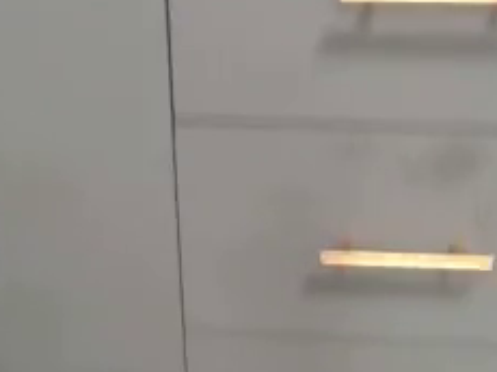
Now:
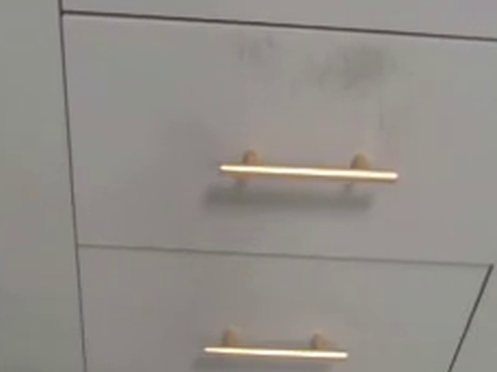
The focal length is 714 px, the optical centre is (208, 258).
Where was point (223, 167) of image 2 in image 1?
[323, 254]
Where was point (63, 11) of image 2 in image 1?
[176, 117]
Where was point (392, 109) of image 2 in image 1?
[486, 199]
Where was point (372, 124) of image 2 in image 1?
[467, 214]
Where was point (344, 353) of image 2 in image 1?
out of view
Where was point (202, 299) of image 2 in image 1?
out of view
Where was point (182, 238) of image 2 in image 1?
[283, 322]
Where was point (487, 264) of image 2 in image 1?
out of view
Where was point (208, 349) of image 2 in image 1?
out of view
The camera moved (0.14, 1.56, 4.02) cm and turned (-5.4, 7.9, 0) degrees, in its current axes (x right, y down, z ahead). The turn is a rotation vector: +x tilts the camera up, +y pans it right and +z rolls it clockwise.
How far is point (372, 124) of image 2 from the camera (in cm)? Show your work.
Same point in image 1: (467, 214)
Lens distortion: small
With the camera's turn undone = (467, 214) rotated by (5.4, -7.9, 0) degrees = (362, 149)
Shift in y = 149 - 124 = 25 px
Pixels from centre = 149 - 258 = -109 px
Depth = (focal length * move down - pixels from centre * move ahead) / shift = (714 * 1.56 - (-109) * 4.02) / 25 = (1113.84 - (-438.18)) / 25 = 1552.02 / 25 = 62.1 cm
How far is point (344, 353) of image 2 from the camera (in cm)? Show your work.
Same point in image 1: out of view, so can't triangulate
Depth by eye ≈ 80.6 cm
